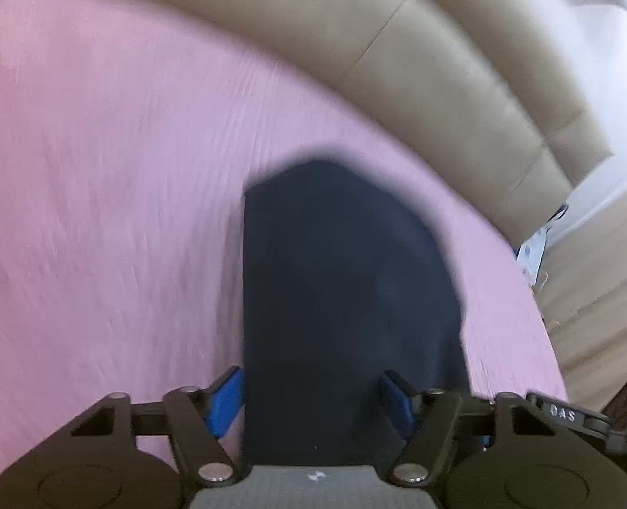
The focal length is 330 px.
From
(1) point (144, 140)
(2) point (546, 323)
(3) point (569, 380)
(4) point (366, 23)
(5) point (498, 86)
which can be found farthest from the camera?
(2) point (546, 323)

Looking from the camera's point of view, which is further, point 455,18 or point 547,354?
point 547,354

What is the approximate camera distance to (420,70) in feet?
2.154

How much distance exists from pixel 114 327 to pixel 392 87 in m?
0.721

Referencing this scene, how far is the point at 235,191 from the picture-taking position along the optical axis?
0.341 m

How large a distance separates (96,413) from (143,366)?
0.121 m

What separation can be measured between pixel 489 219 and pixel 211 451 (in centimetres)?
110.8

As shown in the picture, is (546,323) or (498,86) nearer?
(498,86)

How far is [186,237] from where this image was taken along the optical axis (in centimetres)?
26.7

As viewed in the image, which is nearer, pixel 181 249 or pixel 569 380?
pixel 181 249

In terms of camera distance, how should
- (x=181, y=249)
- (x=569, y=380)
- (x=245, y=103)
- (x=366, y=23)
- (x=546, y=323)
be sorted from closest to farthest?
(x=181, y=249) < (x=245, y=103) < (x=366, y=23) < (x=569, y=380) < (x=546, y=323)

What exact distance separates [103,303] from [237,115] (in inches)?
13.48

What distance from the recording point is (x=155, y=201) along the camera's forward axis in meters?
0.270

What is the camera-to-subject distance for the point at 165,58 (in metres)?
0.431

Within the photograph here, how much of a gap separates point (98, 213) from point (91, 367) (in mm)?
135

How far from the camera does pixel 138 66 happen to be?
0.381 m

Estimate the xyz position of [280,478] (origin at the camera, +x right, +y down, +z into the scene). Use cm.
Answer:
(-0.7, 4.3, 5.4)

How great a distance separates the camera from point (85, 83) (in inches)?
11.77

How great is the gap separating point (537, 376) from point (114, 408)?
83.6cm

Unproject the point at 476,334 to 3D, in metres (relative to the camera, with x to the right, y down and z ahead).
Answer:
(0.280, 0.131, 0.512)

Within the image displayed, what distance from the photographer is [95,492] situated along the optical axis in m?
0.040

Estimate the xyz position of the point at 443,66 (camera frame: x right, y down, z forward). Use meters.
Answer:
(0.301, -0.455, 0.657)

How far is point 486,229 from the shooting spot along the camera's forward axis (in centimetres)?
93.9
